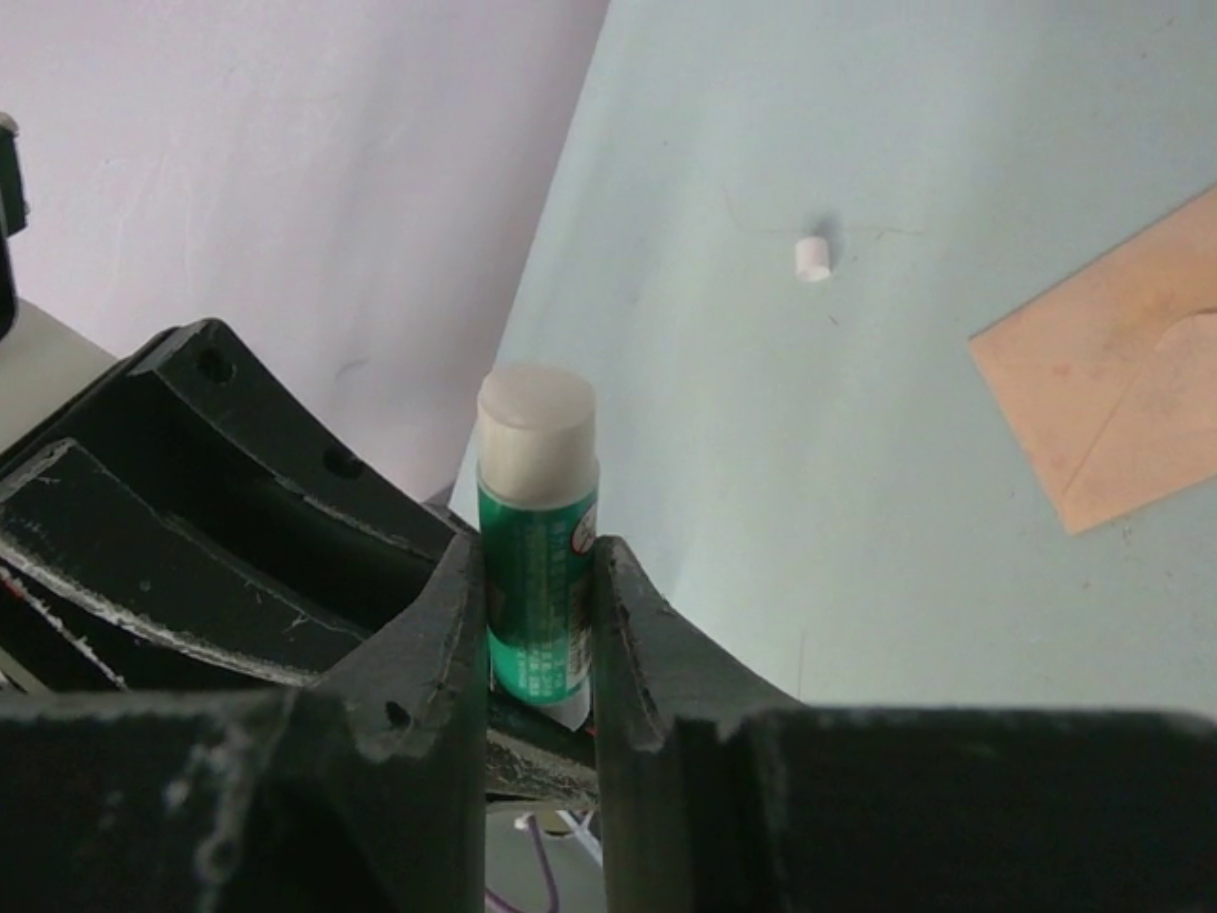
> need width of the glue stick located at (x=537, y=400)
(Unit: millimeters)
Approximately 17 mm.
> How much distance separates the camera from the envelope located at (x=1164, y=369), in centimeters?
About 35.2 cm from the camera.
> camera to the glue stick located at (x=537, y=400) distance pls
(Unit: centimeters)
11.9 cm.
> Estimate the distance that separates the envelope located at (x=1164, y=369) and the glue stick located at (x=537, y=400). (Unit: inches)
Estimated: 14.1 in.
